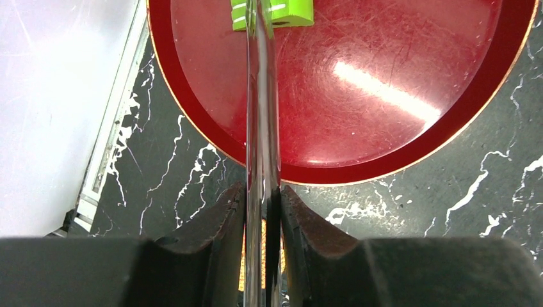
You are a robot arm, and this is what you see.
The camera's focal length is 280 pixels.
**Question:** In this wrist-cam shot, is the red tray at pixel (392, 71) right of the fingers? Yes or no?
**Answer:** yes

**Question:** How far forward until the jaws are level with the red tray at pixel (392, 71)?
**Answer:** 131 millimetres

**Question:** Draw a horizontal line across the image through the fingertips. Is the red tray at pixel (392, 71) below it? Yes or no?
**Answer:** no

